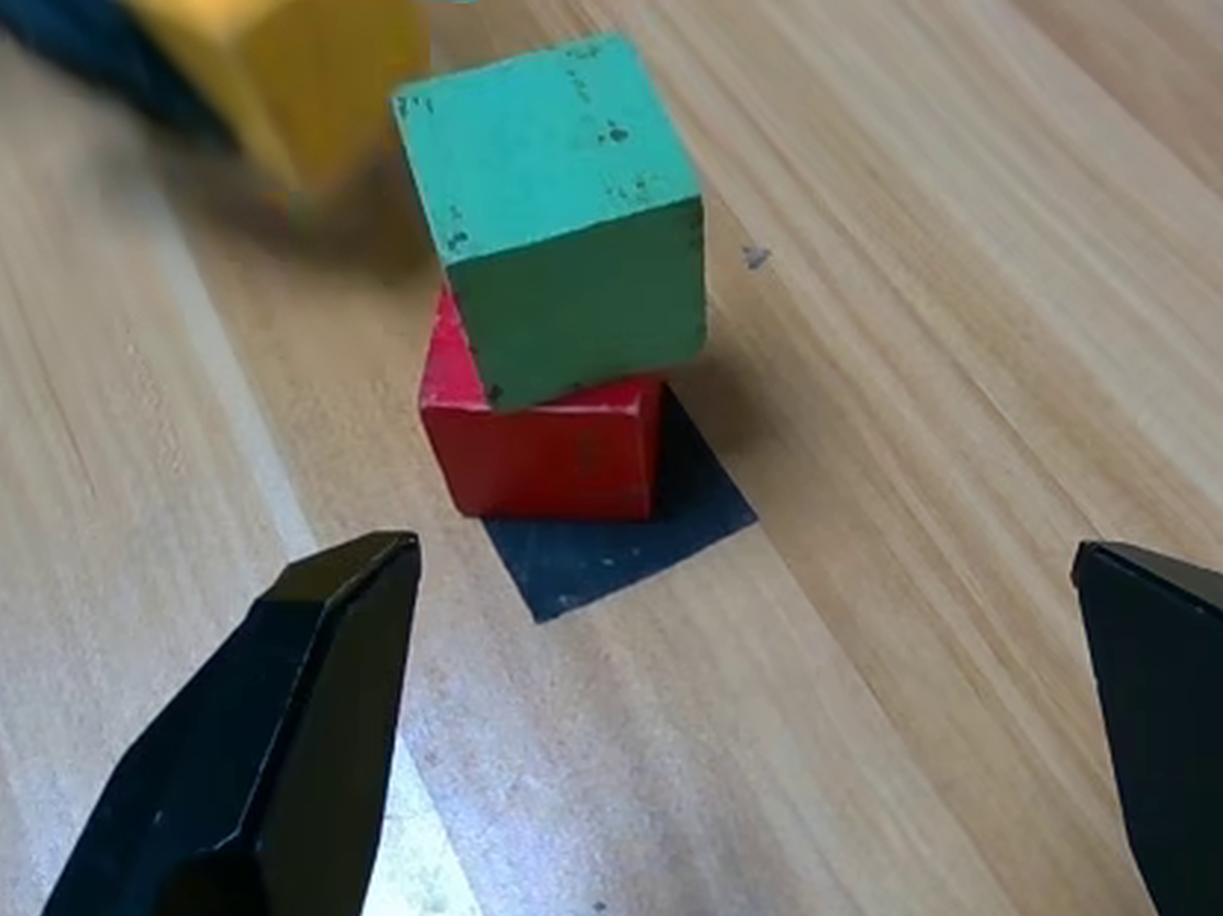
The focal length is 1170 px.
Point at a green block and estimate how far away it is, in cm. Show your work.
Pixel: (558, 184)
Opposite edges: (520, 56), (612, 379)
Apparent span = sqrt((612 - 520)^2 + (379 - 56)^2) = 336 px
Physical span ≈ 5.6 cm
Depth = focal length * physical span / apparent span = 1170 * 5.6 / 336 = 19.5 cm
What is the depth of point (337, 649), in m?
0.098
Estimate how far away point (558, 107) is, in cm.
19.0
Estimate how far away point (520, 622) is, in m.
0.223
